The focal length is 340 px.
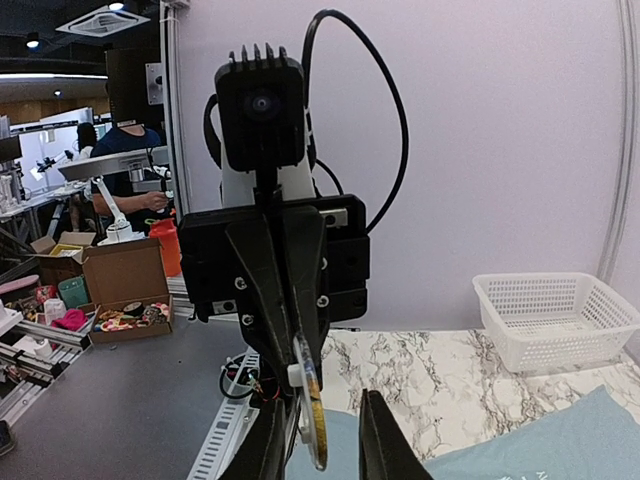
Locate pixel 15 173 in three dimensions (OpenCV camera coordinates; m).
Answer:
(-2.720, -0.589, 2.313)

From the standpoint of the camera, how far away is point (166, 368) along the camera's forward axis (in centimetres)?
60.2

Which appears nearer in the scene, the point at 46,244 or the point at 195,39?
the point at 195,39

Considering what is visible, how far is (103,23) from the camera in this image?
318.7cm

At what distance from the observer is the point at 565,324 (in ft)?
2.127

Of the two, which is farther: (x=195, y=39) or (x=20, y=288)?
(x=20, y=288)

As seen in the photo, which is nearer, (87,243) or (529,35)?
(529,35)

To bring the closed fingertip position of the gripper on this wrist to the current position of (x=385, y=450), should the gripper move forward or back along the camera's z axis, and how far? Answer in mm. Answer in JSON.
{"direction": "back", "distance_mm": 29}

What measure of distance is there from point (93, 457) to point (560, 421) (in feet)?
2.424

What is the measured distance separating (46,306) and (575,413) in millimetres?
1726

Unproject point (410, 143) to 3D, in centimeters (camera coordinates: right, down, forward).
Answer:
(19.5, -18.5, 64.4)

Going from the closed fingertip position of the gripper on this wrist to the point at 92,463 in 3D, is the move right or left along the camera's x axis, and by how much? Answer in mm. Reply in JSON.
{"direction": "left", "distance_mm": 332}

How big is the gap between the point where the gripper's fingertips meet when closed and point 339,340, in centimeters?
61.6

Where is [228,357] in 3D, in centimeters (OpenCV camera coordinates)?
(-16.4, 23.7, 64.1)

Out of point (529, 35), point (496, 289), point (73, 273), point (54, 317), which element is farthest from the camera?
point (73, 273)

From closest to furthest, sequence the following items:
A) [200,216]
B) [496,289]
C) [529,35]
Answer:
[200,216]
[529,35]
[496,289]

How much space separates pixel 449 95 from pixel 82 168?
911 mm

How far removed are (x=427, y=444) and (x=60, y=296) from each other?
97.61 inches

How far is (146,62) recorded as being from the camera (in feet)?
2.411

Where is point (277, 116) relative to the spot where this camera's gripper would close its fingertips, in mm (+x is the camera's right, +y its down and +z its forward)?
(-15, -102, 43)

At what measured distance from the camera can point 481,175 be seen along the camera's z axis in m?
0.645

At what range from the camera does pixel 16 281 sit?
193.4cm

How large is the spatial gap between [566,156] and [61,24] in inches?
198.44

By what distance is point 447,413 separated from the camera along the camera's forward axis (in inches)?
18.61

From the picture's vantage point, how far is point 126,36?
12.655 feet

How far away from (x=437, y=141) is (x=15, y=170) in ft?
11.322

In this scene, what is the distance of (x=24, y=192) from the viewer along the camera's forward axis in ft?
8.386
